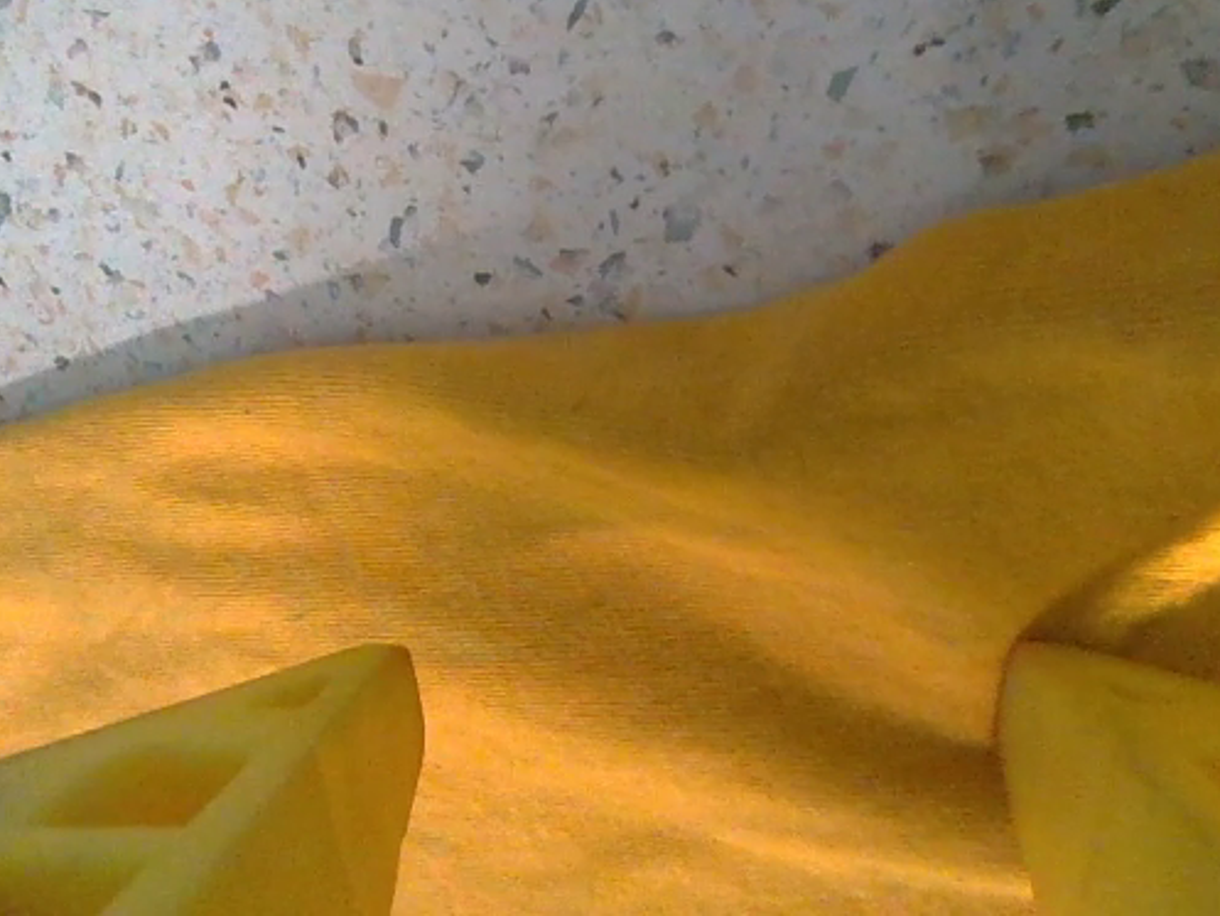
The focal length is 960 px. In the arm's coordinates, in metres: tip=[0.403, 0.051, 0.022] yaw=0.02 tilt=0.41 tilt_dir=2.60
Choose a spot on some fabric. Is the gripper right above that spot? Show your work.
Fabric: pixel (710, 573)
Going straight down, the gripper lands at: (735, 652)
Error right in the picture ≈ -0.002 m
Error up in the picture ≈ 0.008 m
Picture right, in the arm's axes = (cos(yaw), sin(yaw)) = (cos(0.02), sin(0.02)) = (1.000, 0.020)
Picture up, in the arm's axes = (-sin(yaw), cos(yaw)) = (-0.020, 1.000)
Move = error right × picture right + error up × picture up = -0.002 × (1.000, 0.020) + 0.008 × (-0.020, 1.000) = (-0.002, 0.008) m
Target = tip + move = (0.403, 0.051) + (-0.002, 0.008) = (0.401, 0.059) m
Length of the move = √((-0.002)² + 0.008²) = 0.008 m
Lined up (within 0.02 m)? 0.008 < 0.02, so yes
